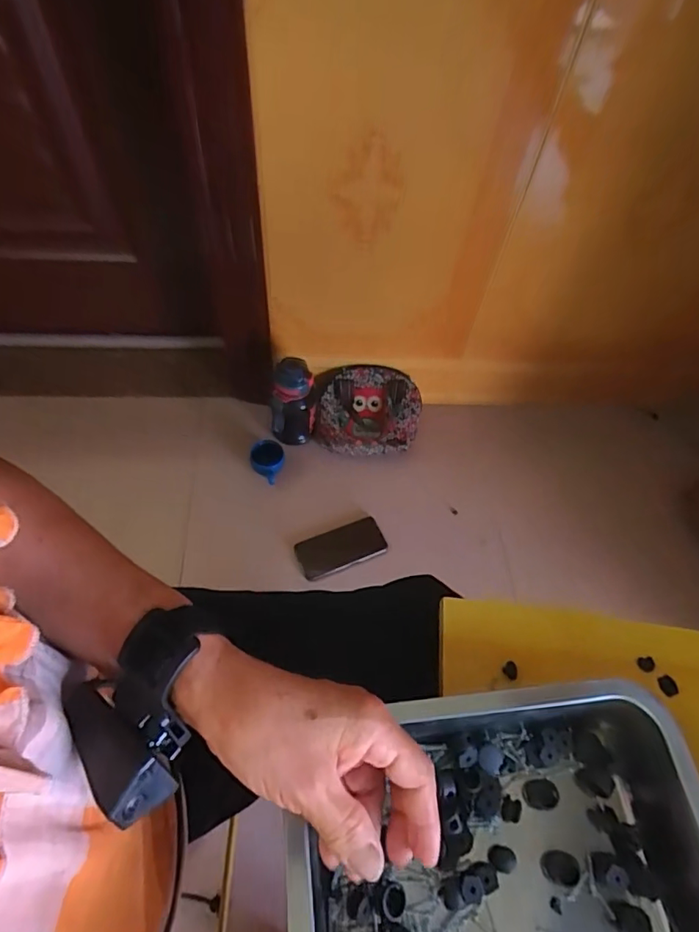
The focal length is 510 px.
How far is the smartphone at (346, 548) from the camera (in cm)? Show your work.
Edge pixels: (299, 565), (381, 531)
True size across the line of sight ≈ 16.2 cm
Size in the image = √((381 − 299)² + (565 − 531)²) = 89 px
Distance = focal length × true size / size in the image = 510 × 16.2 / 89 = 92.8 cm
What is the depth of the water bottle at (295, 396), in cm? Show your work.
Edge pixels: (292, 357), (292, 446)
True size across the line of sight ≈ 16.7 cm
Size in the image = 446 − 357 = 89 px
Distance = focal length × true size / size in the image = 510 × 16.7 / 89 = 95.7 cm
